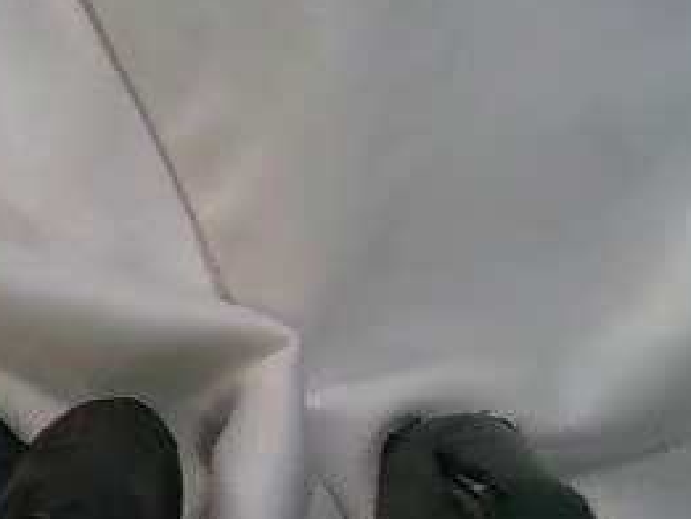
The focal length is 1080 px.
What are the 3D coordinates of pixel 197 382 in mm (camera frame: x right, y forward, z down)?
(-13, 96, 11)

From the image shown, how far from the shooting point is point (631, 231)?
0.106m

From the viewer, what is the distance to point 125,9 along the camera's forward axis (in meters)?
0.111

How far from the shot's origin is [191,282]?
101mm

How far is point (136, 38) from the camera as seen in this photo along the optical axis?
0.111 m

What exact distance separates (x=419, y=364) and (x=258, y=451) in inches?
0.80

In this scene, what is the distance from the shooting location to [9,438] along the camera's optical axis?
0.100 metres

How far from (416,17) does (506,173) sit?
0.017 m

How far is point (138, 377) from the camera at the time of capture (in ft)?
0.315

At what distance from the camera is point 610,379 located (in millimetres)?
103

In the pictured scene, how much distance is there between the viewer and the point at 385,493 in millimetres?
90

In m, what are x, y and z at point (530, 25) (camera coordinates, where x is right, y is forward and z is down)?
(0.017, 0.106, -0.021)

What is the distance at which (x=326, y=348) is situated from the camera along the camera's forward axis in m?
0.101

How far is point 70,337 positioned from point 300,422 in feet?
0.075

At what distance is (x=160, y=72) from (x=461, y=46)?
0.030 m

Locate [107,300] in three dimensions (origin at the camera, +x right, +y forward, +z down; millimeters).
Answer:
(-22, 96, 4)

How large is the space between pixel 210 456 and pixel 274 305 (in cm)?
1.7

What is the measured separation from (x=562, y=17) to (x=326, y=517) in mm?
51
